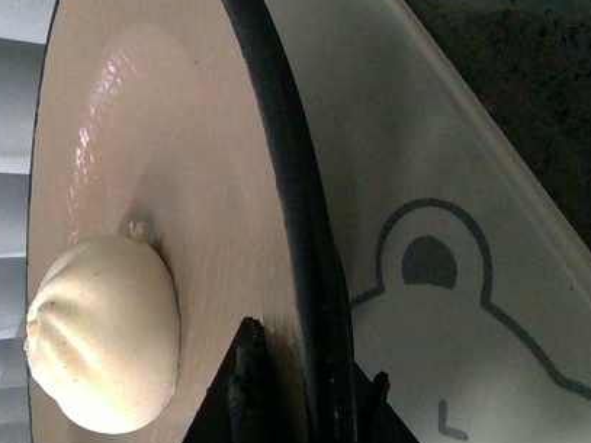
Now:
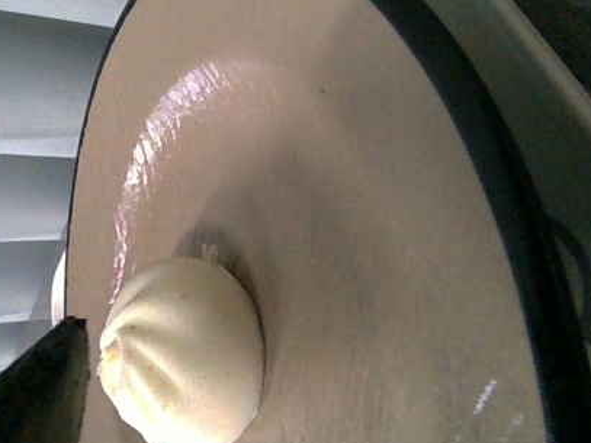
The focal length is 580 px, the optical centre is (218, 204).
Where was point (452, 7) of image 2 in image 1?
[378, 30]
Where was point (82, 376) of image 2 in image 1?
on the gripper
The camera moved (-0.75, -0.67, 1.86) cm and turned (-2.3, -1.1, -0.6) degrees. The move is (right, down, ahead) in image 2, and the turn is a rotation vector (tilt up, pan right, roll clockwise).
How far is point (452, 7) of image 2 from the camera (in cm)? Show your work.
In image 1: (378, 30)
Lens distortion: small
Corrected for the turn = (378, 30) rotated by (2.3, 1.1, 0.6) degrees = (394, 5)
Disparity in x = 394 - 452 = -58 px
Pixels from centre = 394 - 218 = 176 px
Depth = (focal length · move right - pixels from centre · move ahead) / disparity = (580 · (-0.75) - 176 · 1.86) / (-58) = (-435 - 327.36) / (-58) = -762.36 / (-58) = 13.1 cm
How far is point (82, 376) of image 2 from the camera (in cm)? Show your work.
In image 1: it moves with the camera, so can't triangulate
Estimated depth ≈ 9.6 cm
